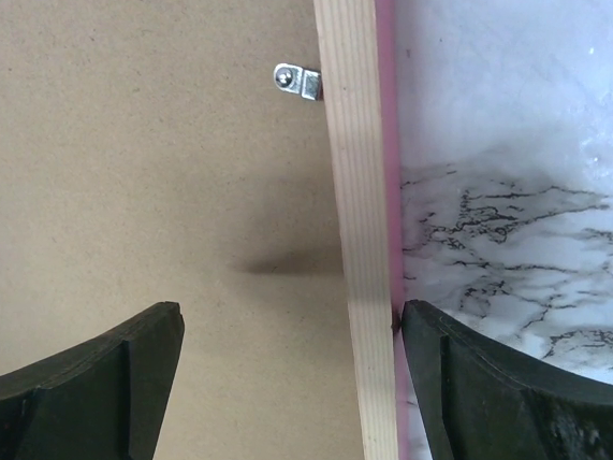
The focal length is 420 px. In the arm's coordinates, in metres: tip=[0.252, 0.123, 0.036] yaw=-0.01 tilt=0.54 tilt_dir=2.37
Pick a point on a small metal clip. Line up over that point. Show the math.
Small metal clip: at (295, 80)
Where the gripper would land: (315, 279)
Error right in the picture ~ -0.006 m
Error up in the picture ~ 0.074 m
Picture right, in the arm's axes = (cos(yaw), sin(yaw)) = (cos(-0.01), sin(-0.01)) = (1.000, -0.010)
Picture up, in the arm's axes = (-sin(yaw), cos(yaw)) = (0.010, 1.000)
Move = error right * picture right + error up * picture up = -0.006 * (1.000, -0.010) + 0.074 * (0.010, 1.000) = (-0.005, 0.074) m
Target = tip + move = (0.252, 0.123) + (-0.005, 0.074) = (0.247, 0.197) m
Length of the move = sqrt((-0.005)**2 + 0.074**2) = 0.074 m
Already lined up (within 0.02 m)? 0.074 >= 0.02, so no
